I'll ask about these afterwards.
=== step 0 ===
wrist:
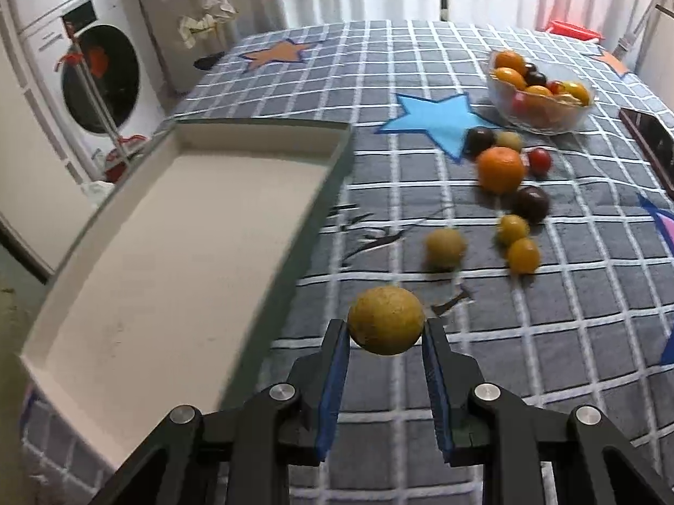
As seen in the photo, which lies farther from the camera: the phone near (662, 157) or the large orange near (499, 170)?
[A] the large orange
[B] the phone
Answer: [B] the phone
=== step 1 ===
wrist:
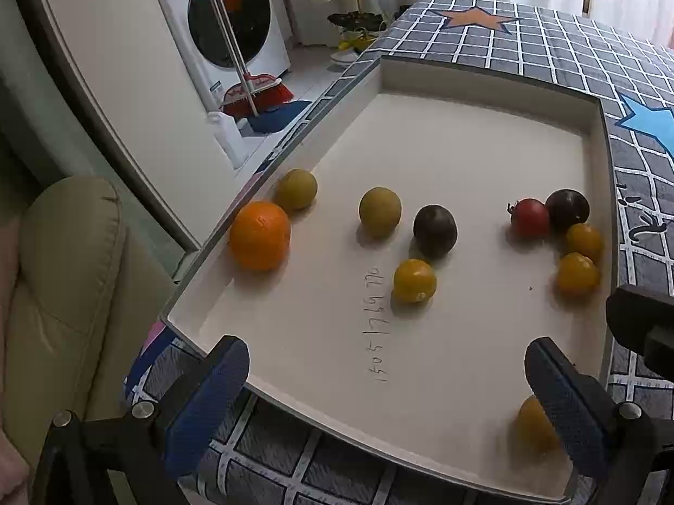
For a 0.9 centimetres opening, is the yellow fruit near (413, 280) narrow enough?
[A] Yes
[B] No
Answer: [B] No
